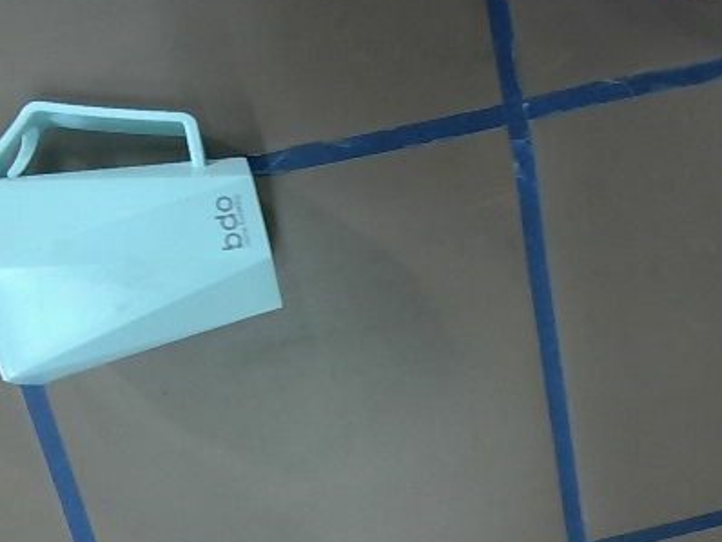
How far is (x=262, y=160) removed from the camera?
0.37m

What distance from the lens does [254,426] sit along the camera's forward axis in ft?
1.34

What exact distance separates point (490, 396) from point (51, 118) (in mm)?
240

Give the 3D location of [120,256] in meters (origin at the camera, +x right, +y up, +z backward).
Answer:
(-0.088, 0.005, -0.309)

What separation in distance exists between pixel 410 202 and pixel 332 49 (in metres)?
0.08

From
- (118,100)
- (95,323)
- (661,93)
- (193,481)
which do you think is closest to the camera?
(95,323)

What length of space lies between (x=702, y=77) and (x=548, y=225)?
9.8 centimetres

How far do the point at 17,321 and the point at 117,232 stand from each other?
0.154 feet

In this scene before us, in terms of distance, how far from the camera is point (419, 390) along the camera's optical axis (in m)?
0.41

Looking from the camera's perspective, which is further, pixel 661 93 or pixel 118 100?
pixel 661 93

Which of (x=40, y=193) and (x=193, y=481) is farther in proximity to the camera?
(x=193, y=481)

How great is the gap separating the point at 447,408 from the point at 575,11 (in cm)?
19.7

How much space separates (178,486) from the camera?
0.41 m

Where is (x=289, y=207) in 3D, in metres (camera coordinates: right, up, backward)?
(-0.032, 0.029, -0.382)

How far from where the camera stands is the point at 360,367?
0.41m

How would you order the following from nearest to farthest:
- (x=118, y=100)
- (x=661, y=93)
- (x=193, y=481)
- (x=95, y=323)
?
(x=95, y=323) → (x=118, y=100) → (x=661, y=93) → (x=193, y=481)

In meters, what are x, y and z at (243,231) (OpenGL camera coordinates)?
(-0.044, 0.015, -0.320)

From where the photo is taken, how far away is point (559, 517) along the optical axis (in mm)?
443

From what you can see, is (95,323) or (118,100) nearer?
(95,323)

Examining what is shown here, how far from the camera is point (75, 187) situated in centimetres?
31.6

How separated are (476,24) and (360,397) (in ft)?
0.60

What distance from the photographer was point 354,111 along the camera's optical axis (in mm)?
373

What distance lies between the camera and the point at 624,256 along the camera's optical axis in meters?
0.41
